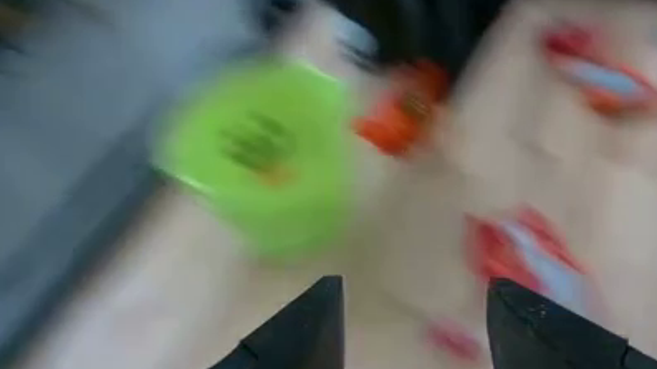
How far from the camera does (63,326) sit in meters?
0.484

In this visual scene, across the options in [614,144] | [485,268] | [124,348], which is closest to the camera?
[485,268]

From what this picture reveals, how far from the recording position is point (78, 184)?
1917 millimetres

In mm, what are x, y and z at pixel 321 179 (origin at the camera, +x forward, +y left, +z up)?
(393, 4, 3)

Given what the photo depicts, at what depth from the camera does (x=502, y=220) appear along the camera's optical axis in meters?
0.459

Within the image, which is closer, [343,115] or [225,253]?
[343,115]

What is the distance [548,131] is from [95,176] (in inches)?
68.83

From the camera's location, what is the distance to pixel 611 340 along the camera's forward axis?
74mm

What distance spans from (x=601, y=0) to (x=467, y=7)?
45.0 centimetres

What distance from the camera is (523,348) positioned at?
8.3 centimetres

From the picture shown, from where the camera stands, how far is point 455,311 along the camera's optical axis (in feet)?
1.355

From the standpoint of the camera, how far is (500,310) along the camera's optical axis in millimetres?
94

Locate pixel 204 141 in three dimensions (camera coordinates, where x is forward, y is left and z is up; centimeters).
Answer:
(47.4, 10.6, 3.7)

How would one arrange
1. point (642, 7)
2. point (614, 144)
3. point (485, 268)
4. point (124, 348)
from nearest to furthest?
point (485, 268)
point (124, 348)
point (614, 144)
point (642, 7)

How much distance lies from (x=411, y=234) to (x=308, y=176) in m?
0.132

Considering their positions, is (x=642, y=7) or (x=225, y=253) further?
(x=642, y=7)

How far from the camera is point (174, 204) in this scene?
0.556 metres

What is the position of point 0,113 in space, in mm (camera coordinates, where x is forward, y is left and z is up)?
(2316, 1346, 291)

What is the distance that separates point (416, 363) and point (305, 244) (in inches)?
5.21

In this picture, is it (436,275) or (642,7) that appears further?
(642,7)

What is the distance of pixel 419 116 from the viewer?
0.296 meters

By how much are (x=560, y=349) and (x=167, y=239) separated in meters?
0.493

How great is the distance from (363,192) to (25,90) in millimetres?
2334
